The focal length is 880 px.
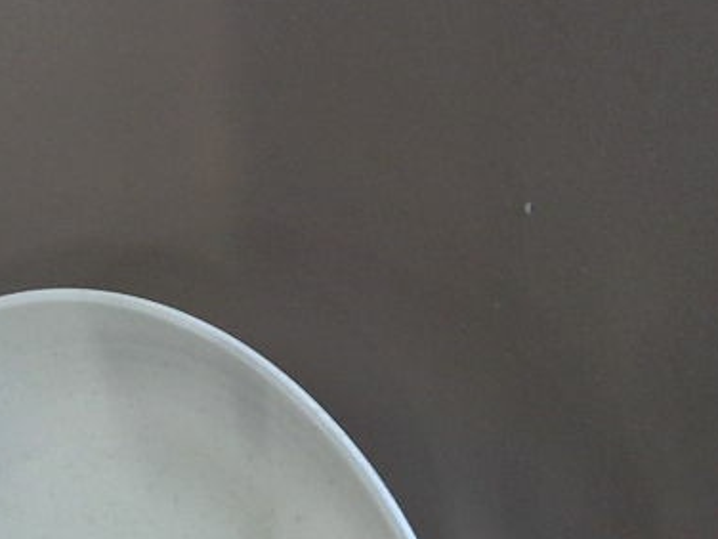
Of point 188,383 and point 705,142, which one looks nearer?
point 705,142

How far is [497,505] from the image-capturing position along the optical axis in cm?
19.9

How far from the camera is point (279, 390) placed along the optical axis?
20.8cm

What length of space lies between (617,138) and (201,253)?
0.105 m

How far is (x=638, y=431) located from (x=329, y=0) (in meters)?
0.122

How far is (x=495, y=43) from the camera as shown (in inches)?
7.86

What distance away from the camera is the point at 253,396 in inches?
8.42

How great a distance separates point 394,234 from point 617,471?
7.1 cm

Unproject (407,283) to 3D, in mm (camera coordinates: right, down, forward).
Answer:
(11, 3, 207)

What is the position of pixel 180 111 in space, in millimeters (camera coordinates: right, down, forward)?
(-47, -41, 229)

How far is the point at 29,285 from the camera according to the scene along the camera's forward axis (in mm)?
247

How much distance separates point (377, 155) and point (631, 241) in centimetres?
6.1

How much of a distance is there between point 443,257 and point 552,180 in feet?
0.097

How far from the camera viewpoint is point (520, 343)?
0.197 metres

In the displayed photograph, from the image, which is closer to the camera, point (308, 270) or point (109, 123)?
point (308, 270)

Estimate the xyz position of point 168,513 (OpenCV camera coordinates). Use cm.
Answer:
(-4.9, 6.3, 22.7)

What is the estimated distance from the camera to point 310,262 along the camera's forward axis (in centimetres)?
21.6

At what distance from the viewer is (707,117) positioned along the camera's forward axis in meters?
0.184

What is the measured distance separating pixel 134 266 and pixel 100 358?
0.026m

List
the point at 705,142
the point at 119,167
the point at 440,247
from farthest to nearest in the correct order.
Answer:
the point at 119,167 → the point at 440,247 → the point at 705,142

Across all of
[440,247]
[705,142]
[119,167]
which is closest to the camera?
[705,142]

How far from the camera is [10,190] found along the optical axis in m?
0.250

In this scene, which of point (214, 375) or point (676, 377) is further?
point (214, 375)
